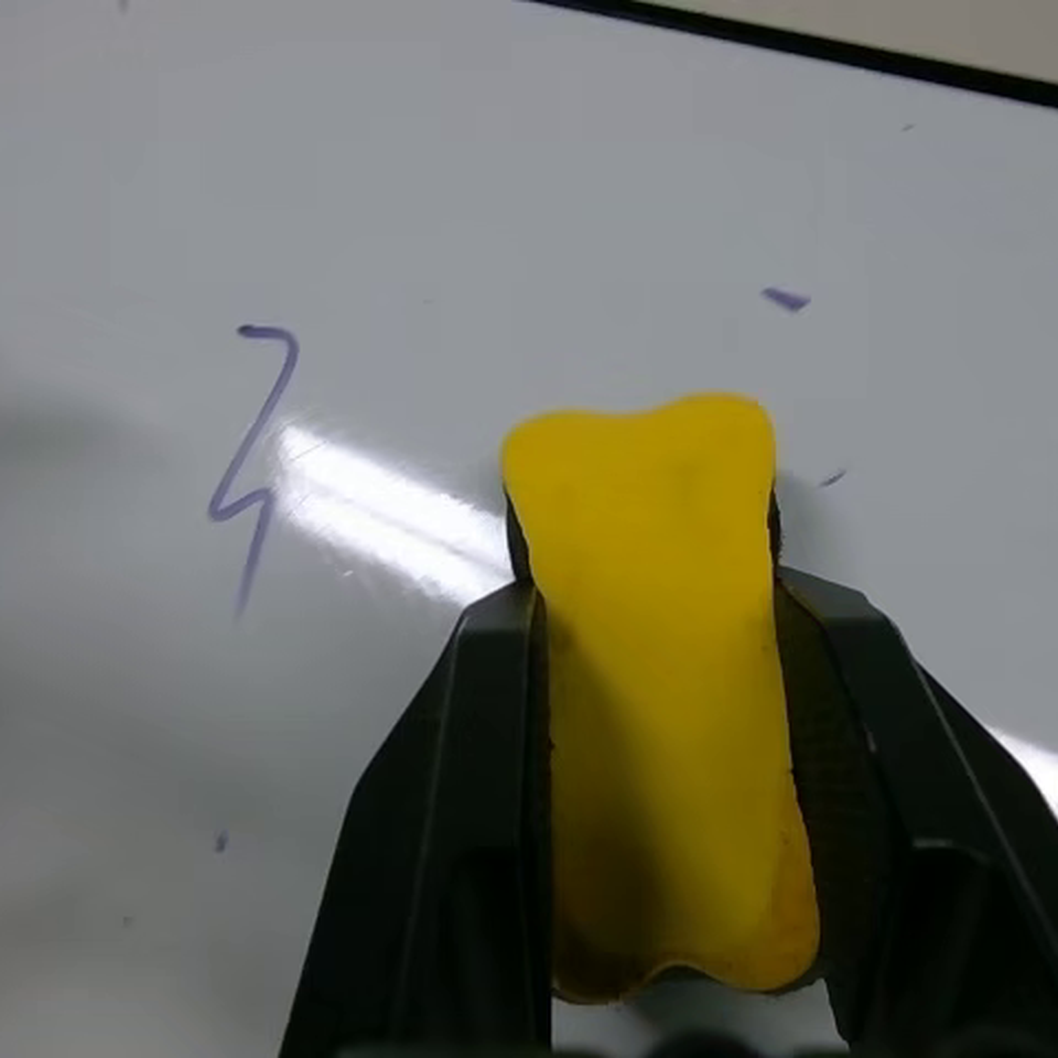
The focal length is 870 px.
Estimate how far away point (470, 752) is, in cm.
6.8
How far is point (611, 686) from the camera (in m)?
0.092
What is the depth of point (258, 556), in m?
0.142
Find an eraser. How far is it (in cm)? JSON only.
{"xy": [657, 664], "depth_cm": 9.4}
